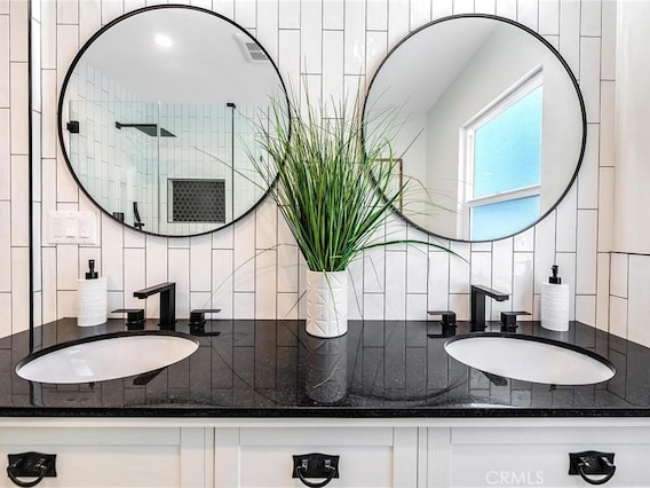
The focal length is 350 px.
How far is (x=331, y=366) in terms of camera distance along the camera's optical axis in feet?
2.85

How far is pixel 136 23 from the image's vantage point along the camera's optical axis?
3.87ft

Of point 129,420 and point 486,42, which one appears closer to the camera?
point 129,420

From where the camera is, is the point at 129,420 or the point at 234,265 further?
the point at 234,265

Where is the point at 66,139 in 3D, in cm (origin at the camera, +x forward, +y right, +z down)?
(118, -88, -36)

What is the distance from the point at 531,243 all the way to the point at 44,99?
176cm

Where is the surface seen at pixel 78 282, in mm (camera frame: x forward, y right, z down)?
(1124, -799, 124)

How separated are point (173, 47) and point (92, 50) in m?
0.27

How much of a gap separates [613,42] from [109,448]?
1878mm

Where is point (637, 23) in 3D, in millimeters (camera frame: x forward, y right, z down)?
(1128, 983, -693)

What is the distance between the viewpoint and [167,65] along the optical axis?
1185mm

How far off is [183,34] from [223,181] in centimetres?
51

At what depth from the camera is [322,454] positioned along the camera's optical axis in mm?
690

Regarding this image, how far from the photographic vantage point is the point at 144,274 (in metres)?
1.23

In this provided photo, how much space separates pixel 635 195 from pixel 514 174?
1.17 ft

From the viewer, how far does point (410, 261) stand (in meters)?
1.26

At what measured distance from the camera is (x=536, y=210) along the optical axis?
1241 mm

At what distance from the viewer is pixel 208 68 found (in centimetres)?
119

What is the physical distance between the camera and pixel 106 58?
1181mm

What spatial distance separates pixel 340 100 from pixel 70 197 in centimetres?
100
